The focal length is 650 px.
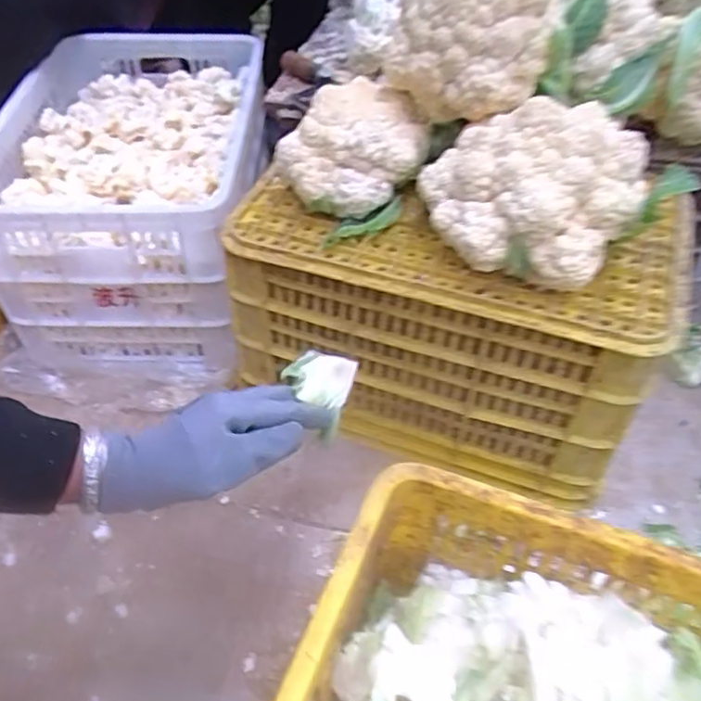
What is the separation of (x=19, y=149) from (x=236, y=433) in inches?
28.62

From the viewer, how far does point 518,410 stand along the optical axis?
2.521 feet

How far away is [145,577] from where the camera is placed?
755 millimetres

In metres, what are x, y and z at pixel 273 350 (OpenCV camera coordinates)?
(-0.104, 0.002, 0.860)

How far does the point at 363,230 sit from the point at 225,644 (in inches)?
19.56

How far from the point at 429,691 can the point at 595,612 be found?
0.154 metres

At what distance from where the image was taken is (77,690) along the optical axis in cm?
67.1

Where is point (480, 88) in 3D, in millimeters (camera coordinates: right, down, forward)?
(134, -270, 695)

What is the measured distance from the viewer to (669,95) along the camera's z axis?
0.844m

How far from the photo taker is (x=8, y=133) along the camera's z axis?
0.973 metres

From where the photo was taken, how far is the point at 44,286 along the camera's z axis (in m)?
0.877

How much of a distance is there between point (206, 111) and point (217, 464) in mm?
825

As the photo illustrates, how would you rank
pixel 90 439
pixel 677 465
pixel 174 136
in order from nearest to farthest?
pixel 90 439, pixel 677 465, pixel 174 136

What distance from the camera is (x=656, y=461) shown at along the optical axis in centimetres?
91.7

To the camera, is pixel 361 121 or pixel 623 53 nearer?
pixel 361 121

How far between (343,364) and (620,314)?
322 millimetres

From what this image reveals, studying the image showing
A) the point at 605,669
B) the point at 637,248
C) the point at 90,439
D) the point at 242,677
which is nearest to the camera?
the point at 90,439

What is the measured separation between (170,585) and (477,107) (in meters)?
0.645

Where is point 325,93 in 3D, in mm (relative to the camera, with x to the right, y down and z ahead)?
(-30, -291, 754)

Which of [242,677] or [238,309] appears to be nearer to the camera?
[242,677]

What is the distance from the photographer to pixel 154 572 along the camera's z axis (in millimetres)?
758

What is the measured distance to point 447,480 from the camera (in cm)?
52.9

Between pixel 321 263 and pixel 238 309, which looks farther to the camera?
pixel 238 309
